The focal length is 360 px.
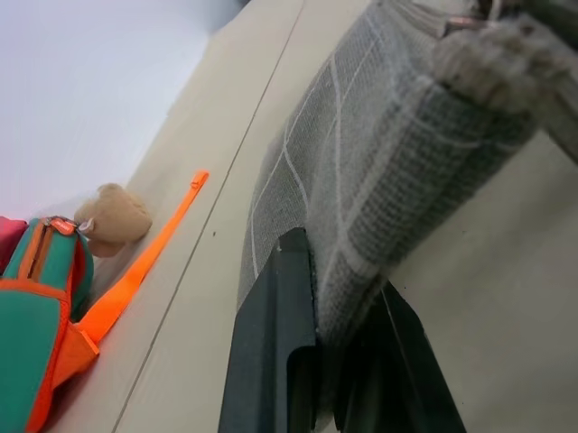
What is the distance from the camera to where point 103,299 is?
11.91 inches

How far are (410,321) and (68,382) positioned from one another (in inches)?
13.66

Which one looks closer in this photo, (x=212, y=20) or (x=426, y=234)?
(x=426, y=234)

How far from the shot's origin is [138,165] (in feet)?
2.006

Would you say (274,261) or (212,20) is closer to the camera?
(274,261)

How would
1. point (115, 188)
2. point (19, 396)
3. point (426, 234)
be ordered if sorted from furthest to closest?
point (115, 188)
point (19, 396)
point (426, 234)

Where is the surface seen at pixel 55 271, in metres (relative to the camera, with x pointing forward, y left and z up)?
(0.309, 0.202, -0.046)

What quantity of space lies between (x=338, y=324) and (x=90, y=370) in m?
0.300

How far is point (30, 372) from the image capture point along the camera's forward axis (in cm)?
25.2

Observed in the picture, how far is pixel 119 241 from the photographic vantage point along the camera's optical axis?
36.6 centimetres

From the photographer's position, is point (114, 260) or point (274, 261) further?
point (114, 260)

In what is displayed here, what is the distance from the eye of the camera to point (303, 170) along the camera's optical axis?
11.4 centimetres

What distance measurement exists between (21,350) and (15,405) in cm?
3.6

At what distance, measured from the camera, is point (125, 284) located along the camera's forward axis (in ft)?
1.014

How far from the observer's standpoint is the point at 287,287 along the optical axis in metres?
0.065

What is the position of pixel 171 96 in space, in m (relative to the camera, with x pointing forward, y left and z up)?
(0.671, 0.219, 0.231)

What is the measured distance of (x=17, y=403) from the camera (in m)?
0.246

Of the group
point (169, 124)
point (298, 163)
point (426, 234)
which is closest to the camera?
point (426, 234)

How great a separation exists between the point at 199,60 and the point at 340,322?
785mm

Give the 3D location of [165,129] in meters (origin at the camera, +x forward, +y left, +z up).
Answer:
(0.614, 0.209, 0.155)

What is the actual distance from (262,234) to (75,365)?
0.789ft

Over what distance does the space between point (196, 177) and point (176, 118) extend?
294 mm

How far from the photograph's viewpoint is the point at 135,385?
229 mm
